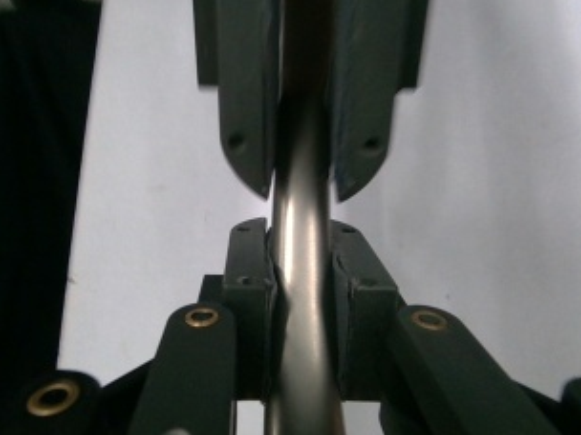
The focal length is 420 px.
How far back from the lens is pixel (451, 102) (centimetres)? about 16 centimetres
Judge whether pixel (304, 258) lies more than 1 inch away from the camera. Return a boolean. true
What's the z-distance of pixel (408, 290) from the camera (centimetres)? about 14 centimetres
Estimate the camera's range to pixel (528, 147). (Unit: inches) about 6 inches
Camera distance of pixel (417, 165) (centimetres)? about 15 centimetres
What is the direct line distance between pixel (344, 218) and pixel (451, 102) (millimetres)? about 60 millimetres
